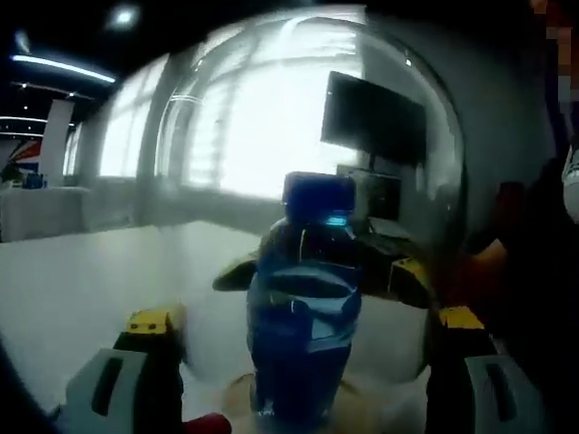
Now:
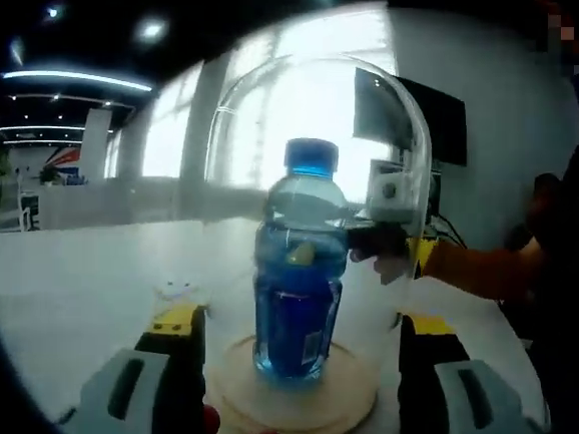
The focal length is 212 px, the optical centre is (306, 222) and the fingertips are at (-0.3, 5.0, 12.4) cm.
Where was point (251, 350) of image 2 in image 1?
[249, 391]
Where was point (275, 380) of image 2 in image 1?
[279, 428]
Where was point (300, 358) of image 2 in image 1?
[309, 411]
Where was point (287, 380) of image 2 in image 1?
[292, 426]
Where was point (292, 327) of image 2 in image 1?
[301, 383]
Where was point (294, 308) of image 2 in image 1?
[304, 365]
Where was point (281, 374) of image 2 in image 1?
[286, 422]
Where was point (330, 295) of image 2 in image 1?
[346, 349]
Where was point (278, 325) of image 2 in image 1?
[286, 382]
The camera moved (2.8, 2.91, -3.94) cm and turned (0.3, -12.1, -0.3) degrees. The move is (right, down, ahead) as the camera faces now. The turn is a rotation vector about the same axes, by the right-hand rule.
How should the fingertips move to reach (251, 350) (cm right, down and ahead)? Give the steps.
In image 1: (249, 391)
Lens distortion: too large to triangulate
Depth: about 20.0 cm
Right of the camera: about -6.1 cm
Down from the camera: about 14.3 cm
From the fingertips = (right, down, depth) - fingertips = (-6.1, 14.3, 20.0) - (-0.3, 5.0, 12.4) = (-5.8, 9.3, 7.6) cm
Between the fingers? no
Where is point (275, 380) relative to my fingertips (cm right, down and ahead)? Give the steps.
In image 1: (279, 428)
Lens distortion: too large to triangulate
Depth: about 16.0 cm
Right of the camera: about -2.9 cm
Down from the camera: about 15.1 cm
From the fingertips = (right, down, depth) - fingertips = (-2.9, 15.1, 16.0) - (-0.3, 5.0, 12.4) = (-2.6, 10.1, 3.6) cm
Between the fingers? no
